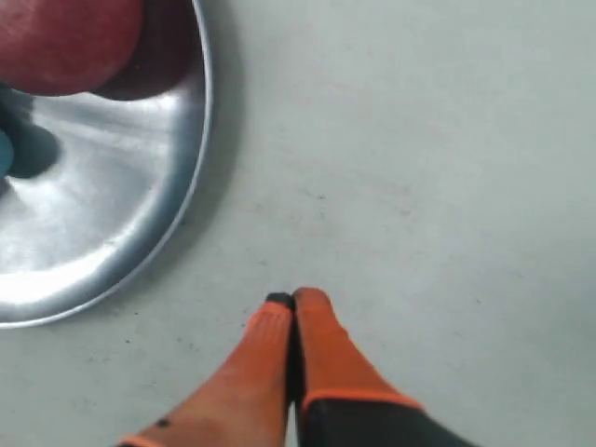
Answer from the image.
Which has the larger depth value, the spot at pixel 95,30 or the plate @ 102,214? the plate @ 102,214
I'm wondering how far the plate @ 102,214 is from the spot at pixel 31,73. I need it in cm. approximately 8.3 centimetres
What's the camera's distance to the spot at pixel 218,280, in cm? approximately 25.2 centimetres
In the actual world, the spot at pixel 114,309 is how far from the spot at pixel 317,49, in cm? approximately 18.1 centimetres
Between the spot at pixel 31,73 and the spot at pixel 114,309, what's closest to the camera? the spot at pixel 31,73
